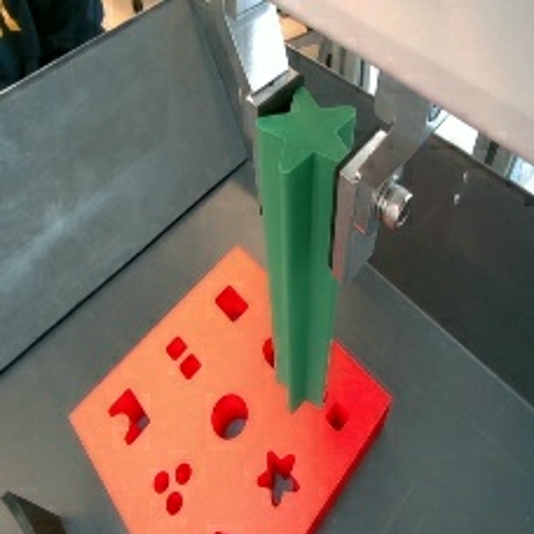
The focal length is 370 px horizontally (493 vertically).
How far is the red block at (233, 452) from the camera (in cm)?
33.8
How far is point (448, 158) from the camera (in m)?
0.343
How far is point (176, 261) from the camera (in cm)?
50.8
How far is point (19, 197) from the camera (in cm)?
45.6
